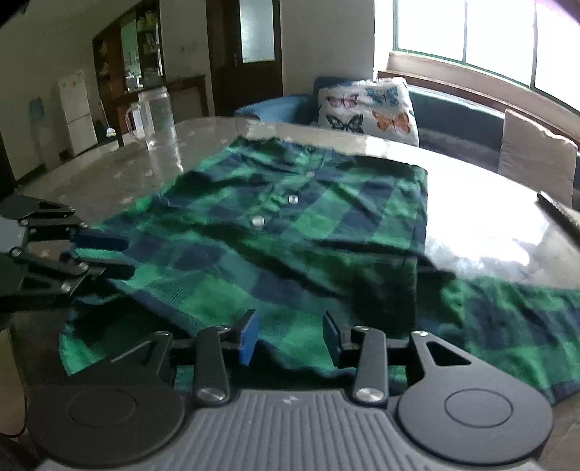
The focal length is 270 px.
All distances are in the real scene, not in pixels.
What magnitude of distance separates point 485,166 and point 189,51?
114.58 inches

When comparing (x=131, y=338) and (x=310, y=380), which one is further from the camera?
(x=131, y=338)

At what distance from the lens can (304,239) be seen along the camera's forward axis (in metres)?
0.26

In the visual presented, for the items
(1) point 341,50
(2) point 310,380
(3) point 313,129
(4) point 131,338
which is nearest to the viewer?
(2) point 310,380

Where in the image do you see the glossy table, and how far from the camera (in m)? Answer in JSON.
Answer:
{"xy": [471, 217], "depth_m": 0.297}

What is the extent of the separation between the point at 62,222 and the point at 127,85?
4.90 m

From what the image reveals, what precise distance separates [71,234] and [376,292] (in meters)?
0.27

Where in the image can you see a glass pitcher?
(157, 116)

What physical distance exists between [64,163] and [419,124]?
4666 millimetres

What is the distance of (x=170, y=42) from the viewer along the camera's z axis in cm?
212.7

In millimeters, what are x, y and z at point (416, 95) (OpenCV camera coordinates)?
(816, -1002, 1373)

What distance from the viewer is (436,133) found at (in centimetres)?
143.2

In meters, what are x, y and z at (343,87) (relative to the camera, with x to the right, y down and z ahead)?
(0.349, -1.063, 1.487)

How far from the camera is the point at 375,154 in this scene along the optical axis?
0.45 meters

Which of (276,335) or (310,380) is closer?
(310,380)

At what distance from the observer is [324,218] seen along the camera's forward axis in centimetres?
29.7

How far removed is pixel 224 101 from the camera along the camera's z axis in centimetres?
247.2

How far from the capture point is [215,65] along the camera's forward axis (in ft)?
7.13

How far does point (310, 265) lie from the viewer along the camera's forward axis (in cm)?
22.3

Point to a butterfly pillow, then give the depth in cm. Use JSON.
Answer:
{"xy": [369, 108], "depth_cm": 138.4}
